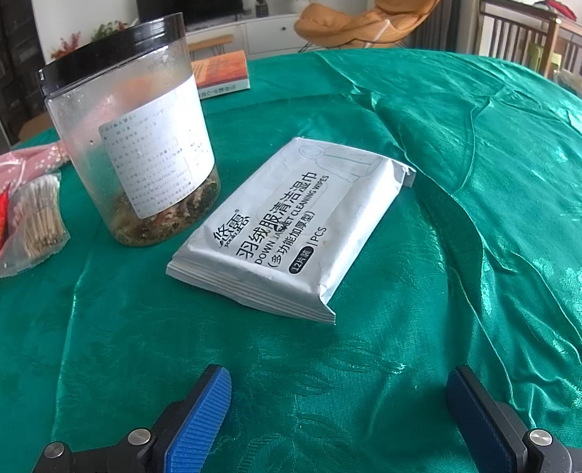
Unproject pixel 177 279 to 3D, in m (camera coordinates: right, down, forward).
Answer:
(-0.055, 0.019, 0.151)

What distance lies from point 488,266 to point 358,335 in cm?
7.3

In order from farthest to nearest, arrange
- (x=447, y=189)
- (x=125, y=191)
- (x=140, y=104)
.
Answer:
(x=447, y=189)
(x=125, y=191)
(x=140, y=104)

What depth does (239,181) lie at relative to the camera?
0.690 ft

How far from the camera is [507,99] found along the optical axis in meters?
0.313

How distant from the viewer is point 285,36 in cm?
230.4

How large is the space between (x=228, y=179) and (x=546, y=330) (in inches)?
7.93

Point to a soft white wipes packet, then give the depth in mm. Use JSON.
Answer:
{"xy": [287, 230], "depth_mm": 147}

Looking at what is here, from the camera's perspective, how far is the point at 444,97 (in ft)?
0.993

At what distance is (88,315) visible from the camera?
147 mm

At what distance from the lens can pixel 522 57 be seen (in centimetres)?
141.4

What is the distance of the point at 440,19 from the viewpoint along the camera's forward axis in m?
1.846

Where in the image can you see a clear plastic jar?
(139, 145)

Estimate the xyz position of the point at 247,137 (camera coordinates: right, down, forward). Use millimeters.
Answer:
(-37, -82, 258)

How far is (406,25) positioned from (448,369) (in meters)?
2.095

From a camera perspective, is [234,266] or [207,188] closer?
[234,266]

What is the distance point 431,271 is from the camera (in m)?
0.138

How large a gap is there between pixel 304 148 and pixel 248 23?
2.629m

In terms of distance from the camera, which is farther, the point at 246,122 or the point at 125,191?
the point at 246,122
